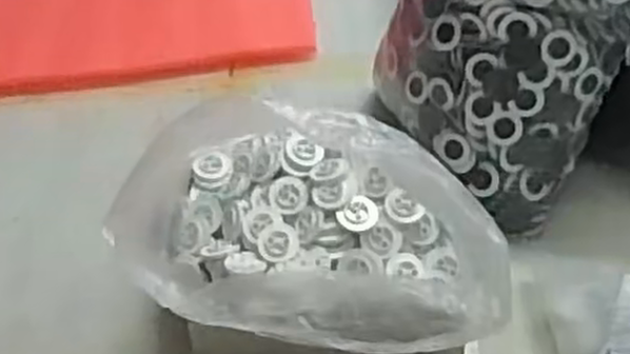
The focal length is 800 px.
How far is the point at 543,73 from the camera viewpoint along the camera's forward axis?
0.59 metres

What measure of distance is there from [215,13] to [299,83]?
0.647ft

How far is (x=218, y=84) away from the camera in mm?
833

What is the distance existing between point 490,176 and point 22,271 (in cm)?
38.0

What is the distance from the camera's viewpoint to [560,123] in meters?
0.62

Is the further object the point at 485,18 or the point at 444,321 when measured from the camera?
the point at 485,18

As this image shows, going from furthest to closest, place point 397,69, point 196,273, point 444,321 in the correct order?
point 397,69 > point 196,273 > point 444,321

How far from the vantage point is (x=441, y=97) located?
0.63 m

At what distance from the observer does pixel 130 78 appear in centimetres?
86.2

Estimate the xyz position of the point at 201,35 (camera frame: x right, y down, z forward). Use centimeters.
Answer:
(-12.8, -16.1, 90.3)

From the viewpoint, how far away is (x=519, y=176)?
0.63m

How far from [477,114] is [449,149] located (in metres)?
0.04

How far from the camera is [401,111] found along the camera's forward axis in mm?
669

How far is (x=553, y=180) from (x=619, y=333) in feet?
0.58

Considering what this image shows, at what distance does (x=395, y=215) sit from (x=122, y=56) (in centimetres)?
48.2

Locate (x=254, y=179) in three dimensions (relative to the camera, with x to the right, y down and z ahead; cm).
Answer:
(-4.1, 0.2, 54.4)

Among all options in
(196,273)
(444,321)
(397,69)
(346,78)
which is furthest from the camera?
(346,78)

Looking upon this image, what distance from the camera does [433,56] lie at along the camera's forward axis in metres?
0.62

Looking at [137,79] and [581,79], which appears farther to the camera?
[137,79]

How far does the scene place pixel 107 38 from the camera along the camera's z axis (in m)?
0.92

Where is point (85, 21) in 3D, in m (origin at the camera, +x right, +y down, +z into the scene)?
(-0.272, -0.185, 0.946)

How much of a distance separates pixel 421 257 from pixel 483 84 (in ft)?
0.52

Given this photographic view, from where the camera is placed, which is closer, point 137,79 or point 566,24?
point 566,24
